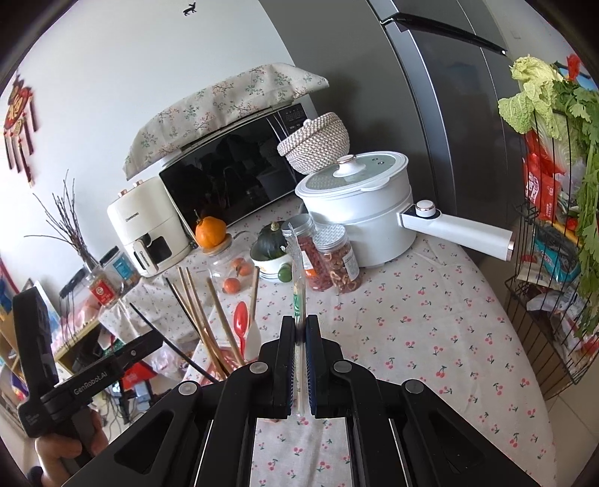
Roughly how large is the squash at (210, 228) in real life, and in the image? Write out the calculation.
Physical size: about 7.5 cm
Endpoints: (210, 216), (210, 248)
Size in pixels = 248 - 216 = 32 px
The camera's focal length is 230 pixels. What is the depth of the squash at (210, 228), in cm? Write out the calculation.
Distance = focal length * physical size / size in pixels = 230 * 7.5 / 32 = 53.9 cm
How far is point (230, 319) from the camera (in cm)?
49.2
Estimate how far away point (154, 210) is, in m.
0.595
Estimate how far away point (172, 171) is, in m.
0.510
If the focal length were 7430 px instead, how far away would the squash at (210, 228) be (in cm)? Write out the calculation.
Distance = focal length * physical size / size in pixels = 7430 * 7.5 / 32 = 1741.4 cm
